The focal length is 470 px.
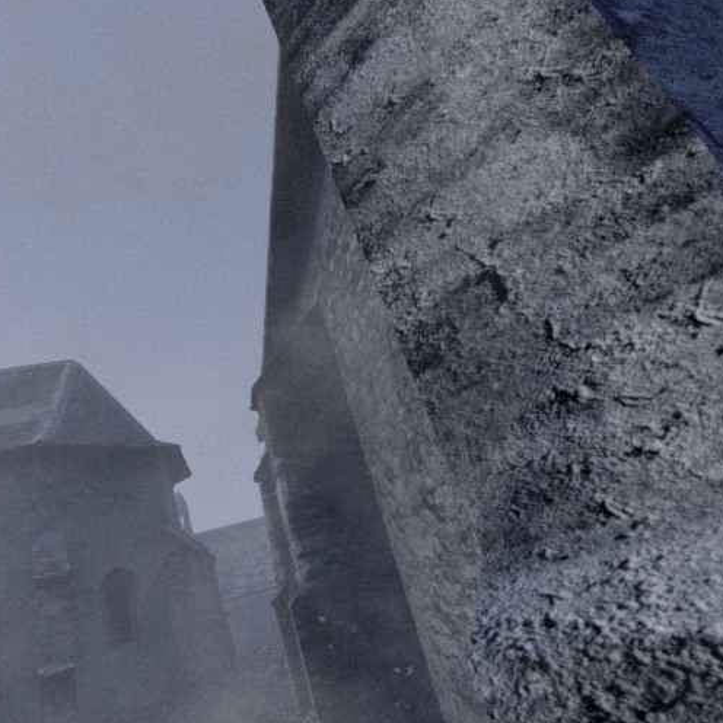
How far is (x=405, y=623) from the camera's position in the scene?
4970 mm

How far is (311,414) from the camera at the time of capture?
19.0ft

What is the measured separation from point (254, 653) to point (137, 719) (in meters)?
7.21

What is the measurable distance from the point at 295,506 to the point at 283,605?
14.7 ft

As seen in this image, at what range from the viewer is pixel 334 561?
509 centimetres

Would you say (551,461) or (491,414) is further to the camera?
(491,414)

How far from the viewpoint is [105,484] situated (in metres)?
12.3

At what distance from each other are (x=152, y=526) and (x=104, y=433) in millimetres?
3073

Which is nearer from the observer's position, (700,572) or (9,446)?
(700,572)

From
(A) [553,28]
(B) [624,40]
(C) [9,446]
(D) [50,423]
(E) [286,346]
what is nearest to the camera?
(A) [553,28]

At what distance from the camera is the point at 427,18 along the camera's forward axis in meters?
1.14

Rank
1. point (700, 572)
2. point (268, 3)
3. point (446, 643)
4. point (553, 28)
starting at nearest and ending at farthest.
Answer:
point (700, 572)
point (553, 28)
point (268, 3)
point (446, 643)

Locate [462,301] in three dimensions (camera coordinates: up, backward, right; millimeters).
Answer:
(119, -968, 202)

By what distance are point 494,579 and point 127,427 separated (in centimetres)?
1537

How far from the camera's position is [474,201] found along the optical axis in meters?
0.99

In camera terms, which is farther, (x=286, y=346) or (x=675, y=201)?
(x=286, y=346)

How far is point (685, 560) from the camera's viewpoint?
24.7 inches

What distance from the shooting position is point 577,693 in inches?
23.0

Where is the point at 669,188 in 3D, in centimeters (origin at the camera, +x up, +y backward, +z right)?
(27, -80, 49)

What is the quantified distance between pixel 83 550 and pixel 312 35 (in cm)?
1315

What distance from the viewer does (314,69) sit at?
4.51ft

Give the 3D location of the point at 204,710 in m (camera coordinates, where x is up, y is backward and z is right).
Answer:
(-8.29, -10.39, -3.72)

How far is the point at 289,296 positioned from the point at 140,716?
10.6 meters
